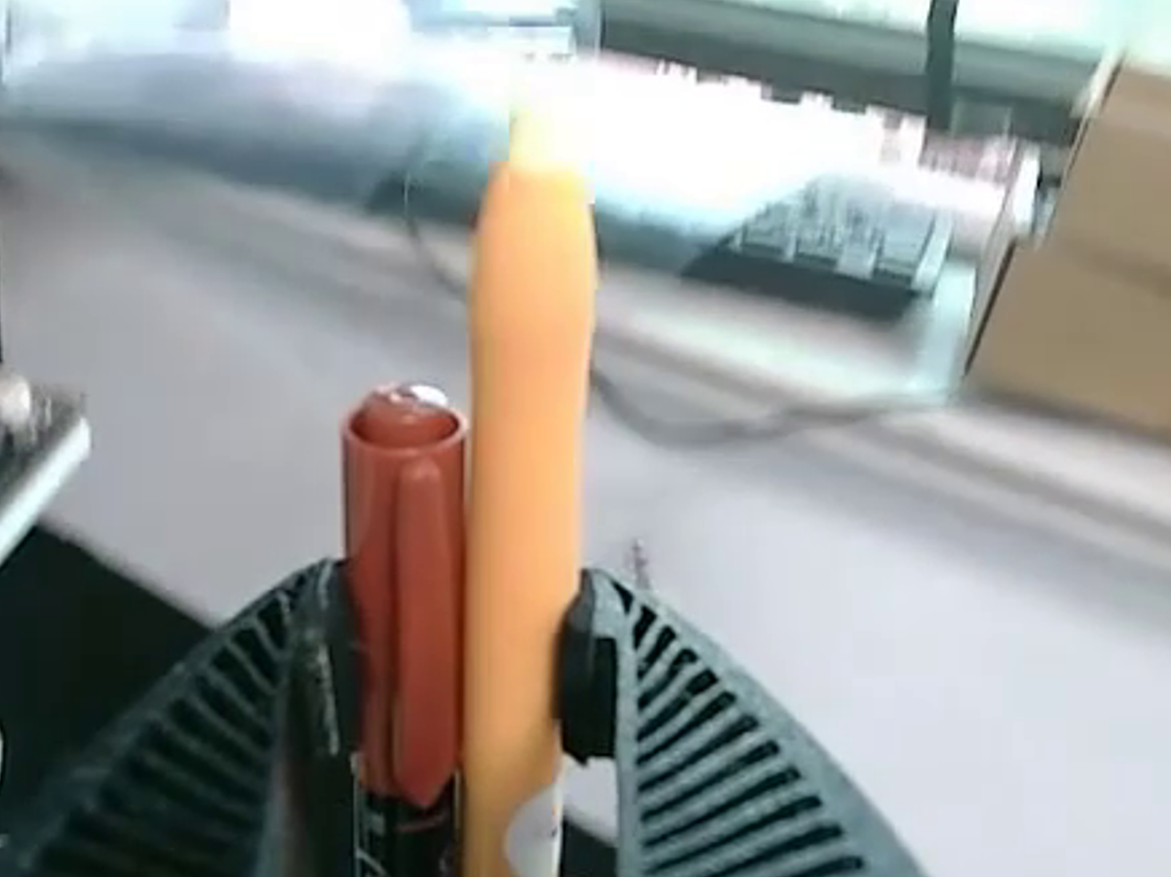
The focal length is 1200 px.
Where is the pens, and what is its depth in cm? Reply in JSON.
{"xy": [526, 446], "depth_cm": 12.2}
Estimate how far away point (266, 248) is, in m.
0.553
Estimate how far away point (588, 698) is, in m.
0.128
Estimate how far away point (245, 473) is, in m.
0.656
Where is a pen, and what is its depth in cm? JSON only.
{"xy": [403, 553], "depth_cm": 12.9}
